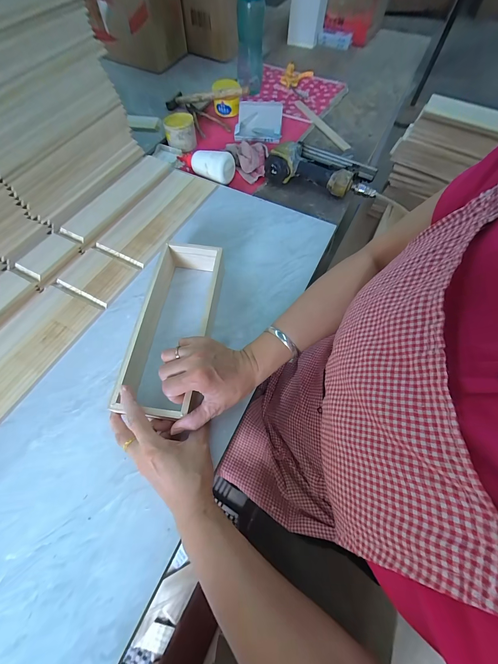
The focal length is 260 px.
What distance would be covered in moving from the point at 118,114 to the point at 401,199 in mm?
837

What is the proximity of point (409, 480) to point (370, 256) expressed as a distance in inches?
9.71

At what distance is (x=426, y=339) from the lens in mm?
151

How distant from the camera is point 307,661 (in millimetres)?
186

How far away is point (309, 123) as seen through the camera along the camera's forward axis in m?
0.752

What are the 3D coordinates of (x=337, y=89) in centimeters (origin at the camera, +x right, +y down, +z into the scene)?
(28.4, -78.1, 82.1)

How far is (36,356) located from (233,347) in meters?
0.307

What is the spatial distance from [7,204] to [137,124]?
0.482 meters

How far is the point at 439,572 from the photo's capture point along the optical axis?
11.7cm

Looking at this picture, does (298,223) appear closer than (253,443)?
No

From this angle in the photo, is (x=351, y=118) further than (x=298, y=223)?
Yes

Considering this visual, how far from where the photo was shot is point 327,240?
52.4 cm

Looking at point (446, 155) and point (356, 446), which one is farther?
point (446, 155)

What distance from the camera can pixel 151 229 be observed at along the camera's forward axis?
0.520m

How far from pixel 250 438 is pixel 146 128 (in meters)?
0.857

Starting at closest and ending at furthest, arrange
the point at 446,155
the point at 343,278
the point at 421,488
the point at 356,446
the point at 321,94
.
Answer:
the point at 421,488
the point at 356,446
the point at 343,278
the point at 446,155
the point at 321,94

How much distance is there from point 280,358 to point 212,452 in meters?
0.160

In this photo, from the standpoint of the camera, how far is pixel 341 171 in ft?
1.826

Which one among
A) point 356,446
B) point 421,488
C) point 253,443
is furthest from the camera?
point 253,443

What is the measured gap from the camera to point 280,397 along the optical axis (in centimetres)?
43.3

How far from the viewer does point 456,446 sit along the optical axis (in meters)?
0.121

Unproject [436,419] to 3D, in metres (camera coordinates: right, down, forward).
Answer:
(0.098, 0.046, 0.134)

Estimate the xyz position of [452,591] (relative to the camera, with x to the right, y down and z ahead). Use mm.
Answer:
(88, 112, 111)
